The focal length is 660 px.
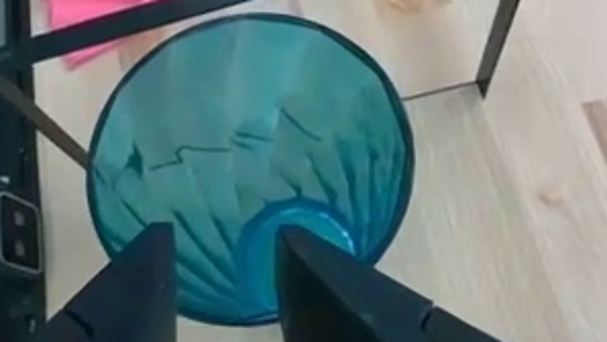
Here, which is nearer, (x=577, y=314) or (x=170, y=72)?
(x=170, y=72)

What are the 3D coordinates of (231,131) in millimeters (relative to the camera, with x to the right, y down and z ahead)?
(-21, -11, 188)

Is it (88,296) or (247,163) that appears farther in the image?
(247,163)

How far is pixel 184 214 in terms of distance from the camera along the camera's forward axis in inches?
7.22

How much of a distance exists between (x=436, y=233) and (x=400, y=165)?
20.7 centimetres

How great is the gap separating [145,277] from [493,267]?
0.31 meters

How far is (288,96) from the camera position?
18.7 centimetres

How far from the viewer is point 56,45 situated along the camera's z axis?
8.92 inches

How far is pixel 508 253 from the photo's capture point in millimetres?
369

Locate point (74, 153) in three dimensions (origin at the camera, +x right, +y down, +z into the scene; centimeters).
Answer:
(-11.4, -0.8, 31.7)

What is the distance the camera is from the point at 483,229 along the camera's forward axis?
0.37 m

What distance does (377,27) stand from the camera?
0.42 metres

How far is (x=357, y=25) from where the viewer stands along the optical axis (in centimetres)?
42.2

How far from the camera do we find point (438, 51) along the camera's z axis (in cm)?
41.0

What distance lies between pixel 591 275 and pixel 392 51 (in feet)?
0.53

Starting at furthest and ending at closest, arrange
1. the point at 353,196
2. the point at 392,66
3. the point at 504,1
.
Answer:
the point at 392,66, the point at 504,1, the point at 353,196

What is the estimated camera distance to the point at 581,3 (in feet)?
1.35

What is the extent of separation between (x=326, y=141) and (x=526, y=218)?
22.1cm

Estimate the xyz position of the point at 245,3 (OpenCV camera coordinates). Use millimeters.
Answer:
(-21, -59, 231)

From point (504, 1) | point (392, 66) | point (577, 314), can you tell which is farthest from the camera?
point (392, 66)

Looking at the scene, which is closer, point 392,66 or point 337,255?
point 337,255

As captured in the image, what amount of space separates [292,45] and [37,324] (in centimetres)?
27.6
